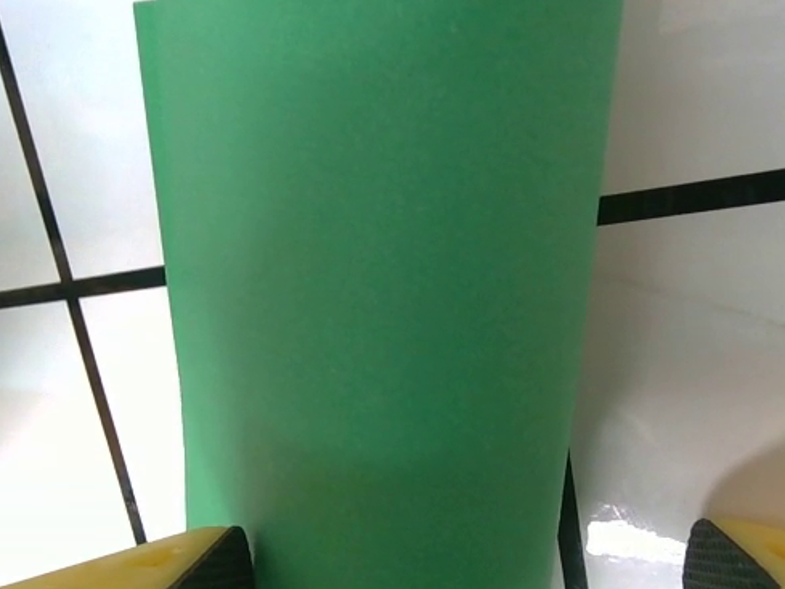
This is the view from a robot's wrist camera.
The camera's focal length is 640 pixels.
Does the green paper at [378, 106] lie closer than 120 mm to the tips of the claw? Yep
